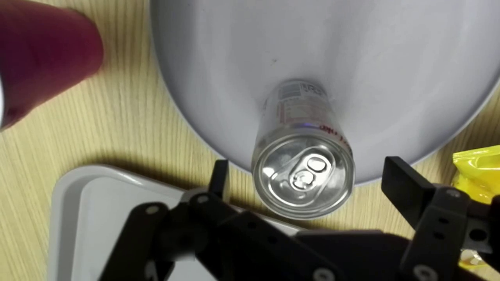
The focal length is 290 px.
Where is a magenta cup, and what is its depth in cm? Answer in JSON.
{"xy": [47, 58], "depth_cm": 16.4}
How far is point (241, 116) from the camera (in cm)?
24.5
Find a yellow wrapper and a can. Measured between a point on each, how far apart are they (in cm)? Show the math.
Yellow wrapper: at (479, 169), depth ≈ 21.8 cm
Can: at (302, 156), depth ≈ 14.6 cm
Difference across the image ≈ 14.8 cm
Depth difference = 21.8 − 14.6 = 7.2 cm
Distance = √(difference across the image² + depth difference²) = √(14.8² + 7.2²) = 16.5 cm
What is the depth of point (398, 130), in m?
0.239
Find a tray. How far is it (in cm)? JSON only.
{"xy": [99, 213], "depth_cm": 29.4}
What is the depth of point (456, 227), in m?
0.091
